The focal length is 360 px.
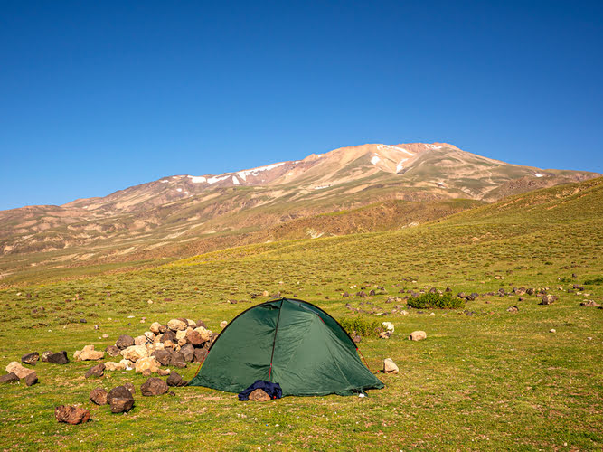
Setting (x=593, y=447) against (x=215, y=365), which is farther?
(x=215, y=365)

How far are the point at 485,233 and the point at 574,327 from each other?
51.8 meters

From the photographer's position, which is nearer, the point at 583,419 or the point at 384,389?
the point at 583,419

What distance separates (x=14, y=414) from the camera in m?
9.81

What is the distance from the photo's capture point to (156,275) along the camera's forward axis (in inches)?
2203

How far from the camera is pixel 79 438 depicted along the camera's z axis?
28.1ft

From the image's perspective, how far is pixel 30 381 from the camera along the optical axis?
1248 cm

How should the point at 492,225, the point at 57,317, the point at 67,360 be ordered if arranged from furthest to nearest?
the point at 492,225 > the point at 57,317 > the point at 67,360

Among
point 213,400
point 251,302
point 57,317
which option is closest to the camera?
point 213,400

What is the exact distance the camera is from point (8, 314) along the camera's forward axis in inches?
1077

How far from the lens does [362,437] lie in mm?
8942

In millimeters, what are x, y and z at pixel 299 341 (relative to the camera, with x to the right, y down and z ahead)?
(-85, 4242, 13025)

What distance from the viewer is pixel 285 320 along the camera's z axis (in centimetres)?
1348

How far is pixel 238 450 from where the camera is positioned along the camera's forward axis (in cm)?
819

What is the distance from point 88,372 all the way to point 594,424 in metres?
16.2

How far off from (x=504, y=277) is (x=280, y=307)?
93.3 ft

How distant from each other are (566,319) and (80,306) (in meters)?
35.7

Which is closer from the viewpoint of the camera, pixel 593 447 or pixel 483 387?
pixel 593 447

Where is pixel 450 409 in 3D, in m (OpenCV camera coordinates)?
(4.29, 5.30, 10.42)

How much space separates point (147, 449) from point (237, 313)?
1991 cm

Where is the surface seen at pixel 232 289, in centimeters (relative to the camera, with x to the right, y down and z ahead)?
(-795, 737, 4053)

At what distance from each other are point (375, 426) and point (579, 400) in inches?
234

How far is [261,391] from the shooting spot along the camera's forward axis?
38.6 ft
